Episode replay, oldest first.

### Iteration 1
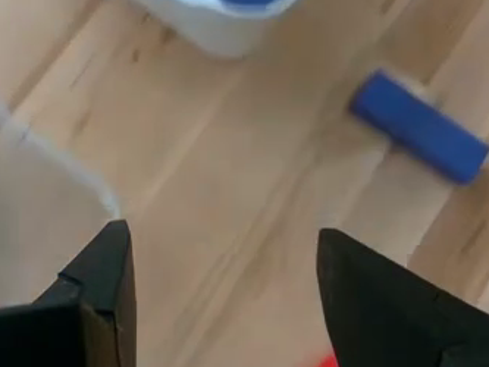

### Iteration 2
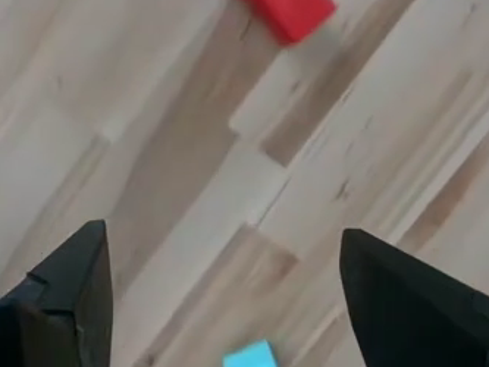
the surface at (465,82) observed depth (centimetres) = 28.9
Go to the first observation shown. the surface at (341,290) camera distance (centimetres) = 9.0
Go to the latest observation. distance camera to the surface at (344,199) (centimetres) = 29.6
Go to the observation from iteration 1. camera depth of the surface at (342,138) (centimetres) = 26.9
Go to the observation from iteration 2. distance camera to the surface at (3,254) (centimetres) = 27.5
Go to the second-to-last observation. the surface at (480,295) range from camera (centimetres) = 27.2
